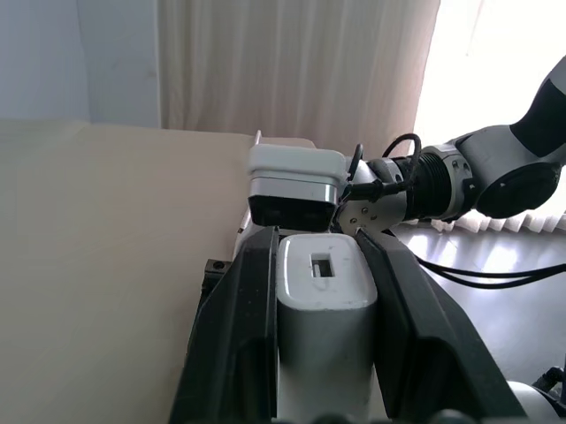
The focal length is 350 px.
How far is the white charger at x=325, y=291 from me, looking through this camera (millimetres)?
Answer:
73 millimetres, roughly.
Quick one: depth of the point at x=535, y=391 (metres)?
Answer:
The camera is 0.332 metres from the point at x=535, y=391.
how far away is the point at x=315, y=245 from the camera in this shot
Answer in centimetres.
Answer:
I'd say 8.7 centimetres.
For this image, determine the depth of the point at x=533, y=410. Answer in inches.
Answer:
Approximately 12.4 inches.
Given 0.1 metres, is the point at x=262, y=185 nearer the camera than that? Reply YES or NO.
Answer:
NO
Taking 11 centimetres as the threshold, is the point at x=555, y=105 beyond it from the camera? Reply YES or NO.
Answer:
YES
